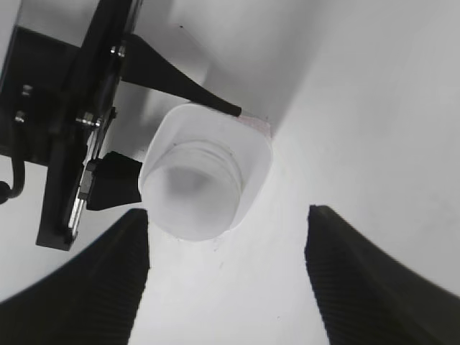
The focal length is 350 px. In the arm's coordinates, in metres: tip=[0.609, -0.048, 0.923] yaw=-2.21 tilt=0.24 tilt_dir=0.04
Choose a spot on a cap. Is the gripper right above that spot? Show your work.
Cap: at (193, 196)
Spot straight below the gripper: (230, 225)
Offset right in the image ≈ -0.013 m
Offset up in the image ≈ 0.011 m
Image right, in the arm's axes = (cos(yaw), sin(yaw)) = (cos(-2.21), sin(-2.21)) = (-0.597, -0.803)
Image up, in the arm's axes = (-sin(yaw), cos(yaw)) = (0.803, -0.597)
Move = offset right × image right + offset up × image up = -0.013 × (-0.597, -0.803) + 0.011 × (0.803, -0.597) = (0.017, 0.004) m
New position = tip + move = (0.609, -0.048) + (0.017, 0.004) = (0.626, -0.044) m
Length of the move = √(0.017² + 0.004²) = 0.017 m
Lined up (within 0.02 m)? 0.017 < 0.02, so yes
